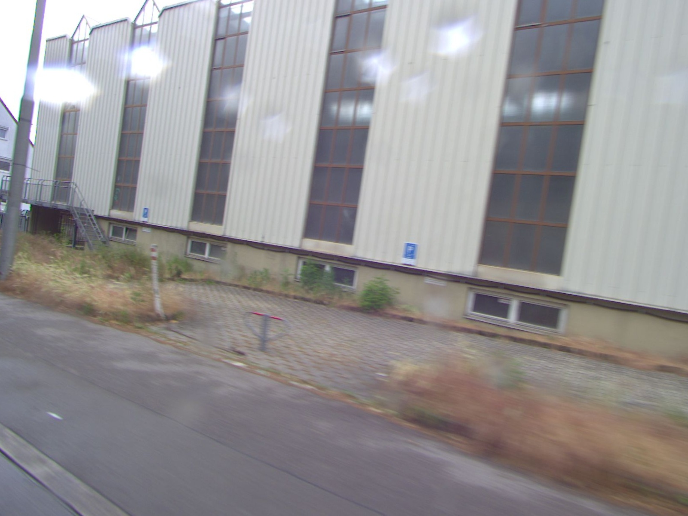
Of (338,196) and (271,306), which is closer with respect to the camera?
(271,306)

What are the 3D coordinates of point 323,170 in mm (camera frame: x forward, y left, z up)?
(13915, 671, 2727)

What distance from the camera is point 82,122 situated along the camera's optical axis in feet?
73.3

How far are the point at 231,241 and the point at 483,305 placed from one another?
953 centimetres

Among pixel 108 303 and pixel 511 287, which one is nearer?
pixel 108 303

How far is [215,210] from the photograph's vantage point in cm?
1656

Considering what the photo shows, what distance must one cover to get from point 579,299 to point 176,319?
342 inches

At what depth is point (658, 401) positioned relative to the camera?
5.68 metres

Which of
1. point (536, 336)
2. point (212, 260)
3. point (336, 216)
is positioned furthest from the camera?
point (212, 260)

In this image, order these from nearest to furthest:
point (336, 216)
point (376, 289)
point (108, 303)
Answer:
point (108, 303) → point (376, 289) → point (336, 216)

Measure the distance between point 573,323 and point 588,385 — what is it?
3887mm

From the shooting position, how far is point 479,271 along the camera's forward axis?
10.9 meters

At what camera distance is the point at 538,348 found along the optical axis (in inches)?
357

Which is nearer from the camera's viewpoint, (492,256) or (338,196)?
(492,256)

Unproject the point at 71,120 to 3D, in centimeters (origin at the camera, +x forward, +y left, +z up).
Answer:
(2334, 1453, 707)

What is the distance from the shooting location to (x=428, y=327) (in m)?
10.2

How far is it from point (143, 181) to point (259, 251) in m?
7.56

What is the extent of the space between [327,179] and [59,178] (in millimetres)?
17659

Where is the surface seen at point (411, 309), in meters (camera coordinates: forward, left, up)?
(11.26, -1.81, -1.33)

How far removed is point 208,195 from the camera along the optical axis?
16.7m

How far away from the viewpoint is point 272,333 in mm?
7473

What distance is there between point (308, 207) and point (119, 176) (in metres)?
11.4

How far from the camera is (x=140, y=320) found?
269 inches
